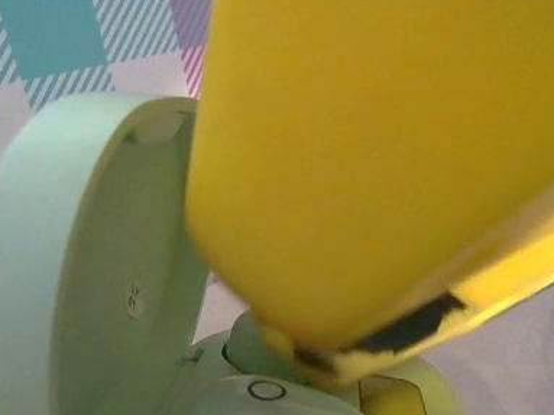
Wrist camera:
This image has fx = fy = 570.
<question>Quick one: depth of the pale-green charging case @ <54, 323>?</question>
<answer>Approx. 1.8 in.</answer>
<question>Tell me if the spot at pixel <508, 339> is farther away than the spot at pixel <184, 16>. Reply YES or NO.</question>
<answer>NO.</answer>
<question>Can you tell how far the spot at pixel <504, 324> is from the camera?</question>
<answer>Approx. 19.2 in.</answer>
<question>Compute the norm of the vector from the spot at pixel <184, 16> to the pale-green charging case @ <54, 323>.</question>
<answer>Approx. 25.0 in.</answer>
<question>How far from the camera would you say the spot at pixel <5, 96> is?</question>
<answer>Approx. 20.1 in.</answer>
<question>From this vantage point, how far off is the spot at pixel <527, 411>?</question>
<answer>Approx. 14.9 in.</answer>
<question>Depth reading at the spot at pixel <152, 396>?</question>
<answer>Approx. 2.9 in.</answer>
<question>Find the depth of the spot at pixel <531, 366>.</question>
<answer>Approx. 16.8 in.</answer>
